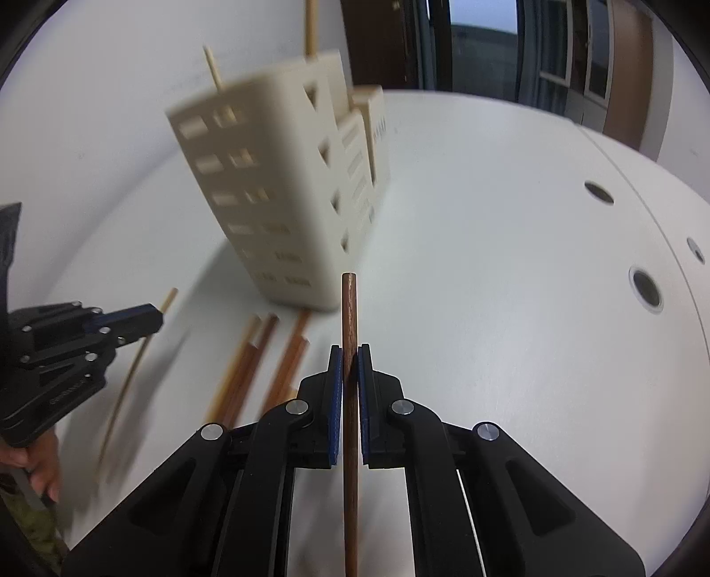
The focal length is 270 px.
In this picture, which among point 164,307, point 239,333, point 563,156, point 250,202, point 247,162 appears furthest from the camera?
point 563,156

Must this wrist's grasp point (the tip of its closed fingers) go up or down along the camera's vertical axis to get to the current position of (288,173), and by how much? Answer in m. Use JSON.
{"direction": "up", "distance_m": 0.095}

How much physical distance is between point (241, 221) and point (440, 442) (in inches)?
6.17

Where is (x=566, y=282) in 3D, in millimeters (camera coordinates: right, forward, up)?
(185, 187, 9)

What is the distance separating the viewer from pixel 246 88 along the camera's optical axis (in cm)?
8.6

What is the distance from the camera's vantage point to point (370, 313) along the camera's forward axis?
199 mm

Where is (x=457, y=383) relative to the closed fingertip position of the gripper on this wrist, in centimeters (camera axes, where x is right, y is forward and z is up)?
(6.3, 2.9, -2.1)

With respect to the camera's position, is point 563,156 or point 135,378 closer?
point 135,378

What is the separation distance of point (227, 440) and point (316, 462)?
25mm

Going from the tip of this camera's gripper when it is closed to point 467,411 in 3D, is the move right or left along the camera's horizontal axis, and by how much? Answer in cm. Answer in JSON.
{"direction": "right", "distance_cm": 6.7}

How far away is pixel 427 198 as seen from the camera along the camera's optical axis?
27.2 cm

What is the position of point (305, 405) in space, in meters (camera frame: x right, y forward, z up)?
(-0.015, 0.076, -0.034)

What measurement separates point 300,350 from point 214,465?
0.451 ft

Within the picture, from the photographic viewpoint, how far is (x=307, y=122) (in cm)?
11.1

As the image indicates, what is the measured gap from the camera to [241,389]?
175mm

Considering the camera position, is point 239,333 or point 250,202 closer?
point 250,202

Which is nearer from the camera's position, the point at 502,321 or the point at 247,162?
the point at 247,162

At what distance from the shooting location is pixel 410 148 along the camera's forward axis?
35.0 cm

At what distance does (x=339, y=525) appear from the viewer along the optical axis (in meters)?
0.114

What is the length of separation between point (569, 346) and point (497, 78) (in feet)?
10.158

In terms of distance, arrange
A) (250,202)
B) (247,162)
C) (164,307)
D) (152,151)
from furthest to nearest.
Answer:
(152,151), (164,307), (250,202), (247,162)

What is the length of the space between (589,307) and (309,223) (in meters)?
0.231

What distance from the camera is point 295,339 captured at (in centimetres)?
19.5

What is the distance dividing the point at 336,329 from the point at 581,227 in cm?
28.8

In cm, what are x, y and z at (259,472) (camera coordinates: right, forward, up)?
(-2.3, 5.1, -4.2)

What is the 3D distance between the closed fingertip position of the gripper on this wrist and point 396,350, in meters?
0.056

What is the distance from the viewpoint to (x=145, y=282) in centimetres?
26.4
